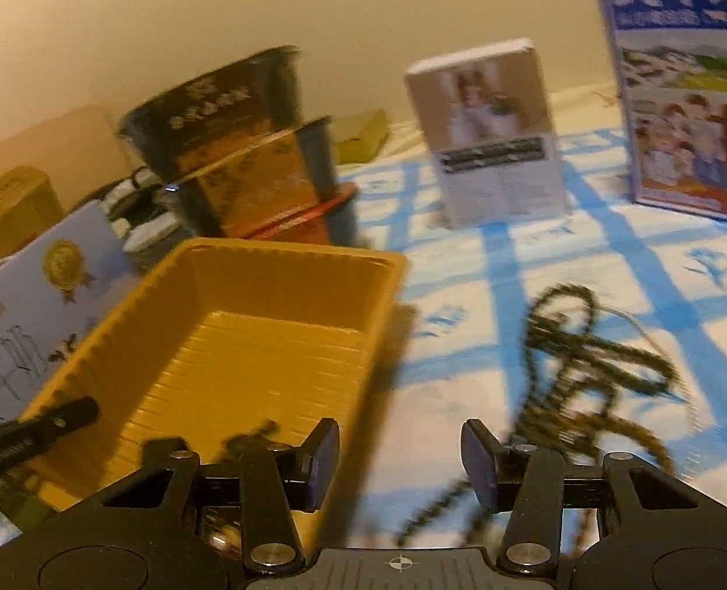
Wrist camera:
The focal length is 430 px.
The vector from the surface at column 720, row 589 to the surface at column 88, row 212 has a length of 481 mm.
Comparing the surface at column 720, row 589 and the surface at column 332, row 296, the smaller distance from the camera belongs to the surface at column 720, row 589.
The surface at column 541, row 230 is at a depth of 405 mm.
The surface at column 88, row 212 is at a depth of 366 mm.
